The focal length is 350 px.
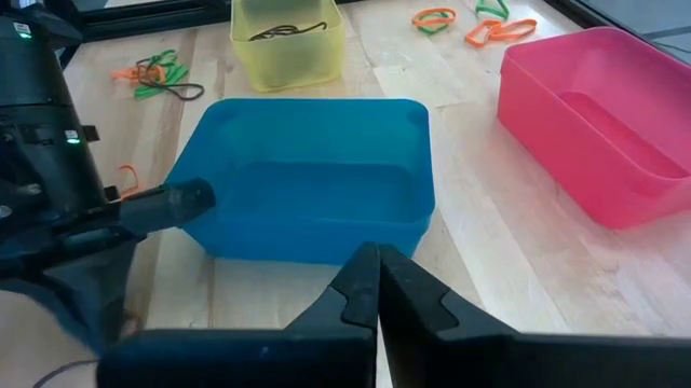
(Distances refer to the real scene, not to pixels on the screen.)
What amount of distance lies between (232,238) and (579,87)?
390 millimetres

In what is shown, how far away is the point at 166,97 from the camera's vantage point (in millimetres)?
434

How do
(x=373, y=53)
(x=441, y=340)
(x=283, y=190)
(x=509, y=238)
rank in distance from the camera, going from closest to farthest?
(x=441, y=340)
(x=509, y=238)
(x=283, y=190)
(x=373, y=53)

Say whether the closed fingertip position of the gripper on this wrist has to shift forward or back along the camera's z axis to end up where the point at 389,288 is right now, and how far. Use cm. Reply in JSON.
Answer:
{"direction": "back", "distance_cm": 2.6}

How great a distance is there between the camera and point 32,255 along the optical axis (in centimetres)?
19.1

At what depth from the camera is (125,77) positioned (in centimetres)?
46.3

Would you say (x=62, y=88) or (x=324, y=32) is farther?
(x=324, y=32)

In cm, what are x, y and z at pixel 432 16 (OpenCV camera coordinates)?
(12.9, -27.0, 52.6)

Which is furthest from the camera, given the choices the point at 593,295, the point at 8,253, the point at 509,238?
the point at 509,238

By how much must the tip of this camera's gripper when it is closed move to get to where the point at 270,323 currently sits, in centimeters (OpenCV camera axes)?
(-6.4, 7.1, 13.5)

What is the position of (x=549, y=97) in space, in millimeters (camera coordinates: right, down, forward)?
(164, -80, 283)

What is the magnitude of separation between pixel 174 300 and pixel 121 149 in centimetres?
20.7

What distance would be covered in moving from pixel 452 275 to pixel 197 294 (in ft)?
0.628

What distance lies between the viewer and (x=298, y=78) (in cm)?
42.5

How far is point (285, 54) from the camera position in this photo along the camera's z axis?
393mm

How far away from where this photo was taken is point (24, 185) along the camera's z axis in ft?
0.597

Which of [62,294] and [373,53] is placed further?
[373,53]

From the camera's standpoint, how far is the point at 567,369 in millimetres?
36

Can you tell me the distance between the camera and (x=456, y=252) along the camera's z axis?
0.891ft

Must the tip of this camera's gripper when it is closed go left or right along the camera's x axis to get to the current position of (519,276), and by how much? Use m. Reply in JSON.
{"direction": "right", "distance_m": 0.116}

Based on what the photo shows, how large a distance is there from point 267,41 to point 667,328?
1.360ft

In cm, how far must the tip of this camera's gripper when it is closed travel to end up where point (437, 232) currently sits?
18.7

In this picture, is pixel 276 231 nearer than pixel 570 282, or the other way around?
pixel 276 231

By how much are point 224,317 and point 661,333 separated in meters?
0.291

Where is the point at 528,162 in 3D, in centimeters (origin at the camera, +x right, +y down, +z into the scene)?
(17.1, -3.2, 32.8)

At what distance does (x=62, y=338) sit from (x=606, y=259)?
39.9cm

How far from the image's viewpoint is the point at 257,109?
1.006ft
